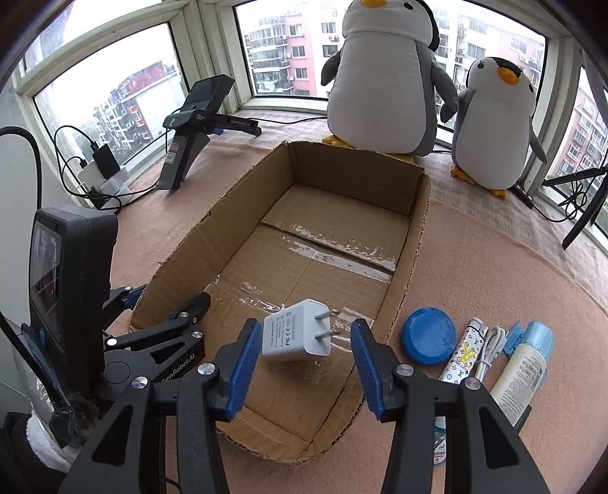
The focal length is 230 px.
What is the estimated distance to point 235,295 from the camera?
0.212 metres

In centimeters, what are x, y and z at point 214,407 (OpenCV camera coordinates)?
(-2.9, 4.6, 6.1)

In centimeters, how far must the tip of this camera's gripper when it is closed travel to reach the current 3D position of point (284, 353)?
3.3

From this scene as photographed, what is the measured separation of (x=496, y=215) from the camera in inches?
9.59

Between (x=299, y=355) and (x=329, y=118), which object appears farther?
(x=329, y=118)

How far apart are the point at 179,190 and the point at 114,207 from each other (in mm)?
148

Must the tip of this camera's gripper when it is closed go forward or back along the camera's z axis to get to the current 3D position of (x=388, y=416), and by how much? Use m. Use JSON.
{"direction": "back", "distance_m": 0.067}

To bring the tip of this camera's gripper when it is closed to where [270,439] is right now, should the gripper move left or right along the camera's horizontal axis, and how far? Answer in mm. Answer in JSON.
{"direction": "left", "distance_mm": 24}

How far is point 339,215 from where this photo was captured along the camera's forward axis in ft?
0.828

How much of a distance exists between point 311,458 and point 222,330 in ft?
0.438

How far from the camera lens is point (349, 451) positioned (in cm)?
13.4

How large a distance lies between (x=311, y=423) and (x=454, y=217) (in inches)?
10.59

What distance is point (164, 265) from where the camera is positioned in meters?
0.166

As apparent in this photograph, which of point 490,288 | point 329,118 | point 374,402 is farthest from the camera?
point 329,118

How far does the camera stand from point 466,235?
0.749 ft

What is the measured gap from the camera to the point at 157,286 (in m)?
0.164

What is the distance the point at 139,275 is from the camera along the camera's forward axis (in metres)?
0.243

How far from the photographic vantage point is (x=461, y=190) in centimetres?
27.4

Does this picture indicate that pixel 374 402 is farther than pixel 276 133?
No

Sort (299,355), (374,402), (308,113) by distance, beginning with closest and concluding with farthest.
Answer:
(374,402)
(299,355)
(308,113)

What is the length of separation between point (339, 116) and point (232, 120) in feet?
0.552

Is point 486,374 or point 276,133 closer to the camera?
point 486,374

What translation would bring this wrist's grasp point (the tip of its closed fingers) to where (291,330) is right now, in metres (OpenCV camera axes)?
(-0.010, 0.007, 0.020)

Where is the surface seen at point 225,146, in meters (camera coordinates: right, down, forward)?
(-0.151, -0.221, 0.387)

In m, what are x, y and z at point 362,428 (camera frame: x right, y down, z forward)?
(0.043, 0.125, 0.143)

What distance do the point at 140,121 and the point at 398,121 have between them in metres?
0.540

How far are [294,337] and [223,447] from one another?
0.390ft
